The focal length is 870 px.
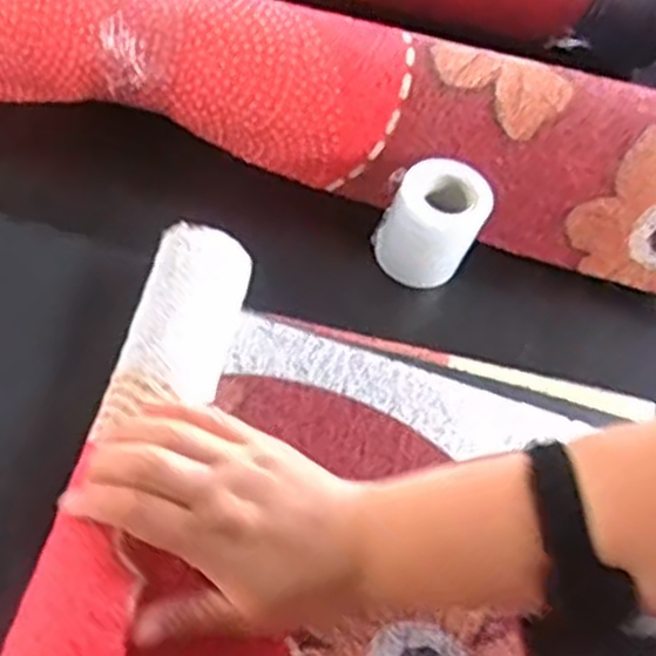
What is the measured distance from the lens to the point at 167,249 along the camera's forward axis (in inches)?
20.05

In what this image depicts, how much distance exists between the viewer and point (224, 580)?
1.332 feet

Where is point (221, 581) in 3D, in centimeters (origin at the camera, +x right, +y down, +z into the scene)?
(-5.1, 12.1, 40.7)

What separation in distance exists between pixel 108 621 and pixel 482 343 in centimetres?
34.4

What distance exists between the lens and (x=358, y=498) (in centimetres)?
41.6

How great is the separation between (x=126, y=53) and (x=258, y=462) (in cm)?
30.7

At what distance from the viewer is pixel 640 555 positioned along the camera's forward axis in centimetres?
38.9

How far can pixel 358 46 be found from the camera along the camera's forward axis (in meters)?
0.596

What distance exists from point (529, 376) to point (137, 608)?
296 millimetres

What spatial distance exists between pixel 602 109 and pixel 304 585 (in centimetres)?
37.1

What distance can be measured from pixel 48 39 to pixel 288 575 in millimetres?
391

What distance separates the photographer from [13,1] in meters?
0.565

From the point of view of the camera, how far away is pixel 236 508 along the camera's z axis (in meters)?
0.411

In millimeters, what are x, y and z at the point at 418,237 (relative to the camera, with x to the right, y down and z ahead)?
(54, -57, 582)

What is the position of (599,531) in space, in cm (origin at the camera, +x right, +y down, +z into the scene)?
(11.1, 8.7, 39.3)

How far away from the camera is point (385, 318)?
65.4 centimetres

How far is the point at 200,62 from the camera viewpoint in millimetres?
580
